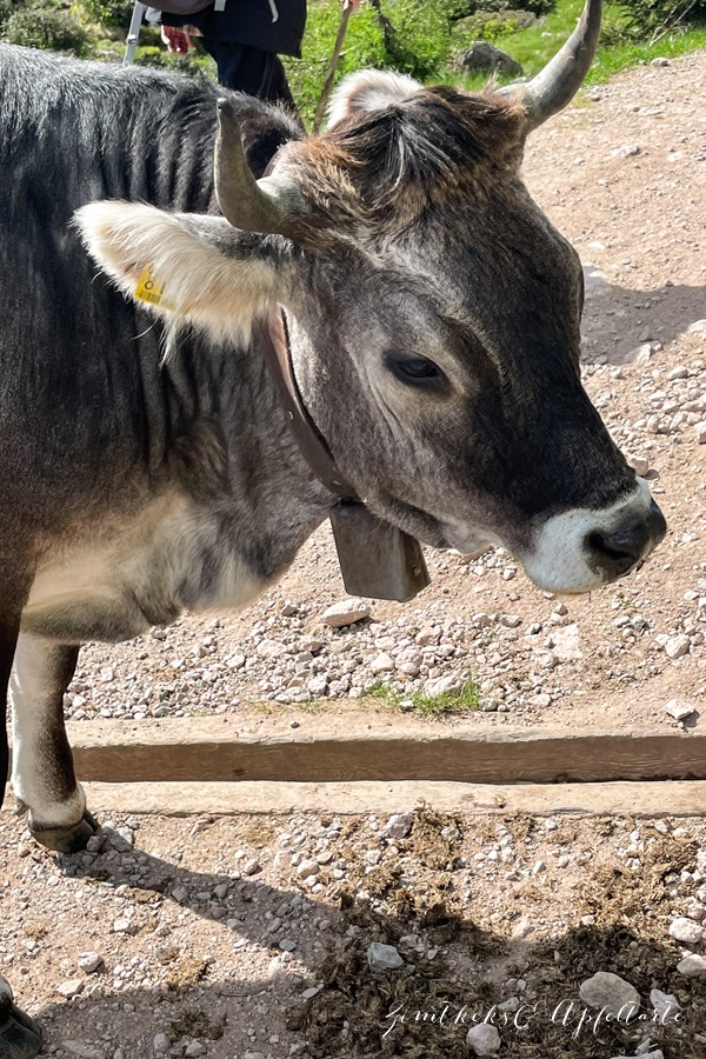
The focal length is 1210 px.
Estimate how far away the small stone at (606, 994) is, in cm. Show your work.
Opposite edges: (580, 985), (640, 1005)
Real size: about 17.5 cm
Size in pixels = sqrt((640 - 580)^2 + (1005 - 985)^2) = 63 px
Depth = focal length * real size / size in pixels = 1210 * 17.5 / 63 = 336.1 cm
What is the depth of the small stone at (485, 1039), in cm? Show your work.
Opposite edges: (465, 1039), (501, 1039)
Real size: about 9.6 cm
Size in pixels = 501 - 465 = 36 px
Depth = focal length * real size / size in pixels = 1210 * 9.6 / 36 = 322.7 cm
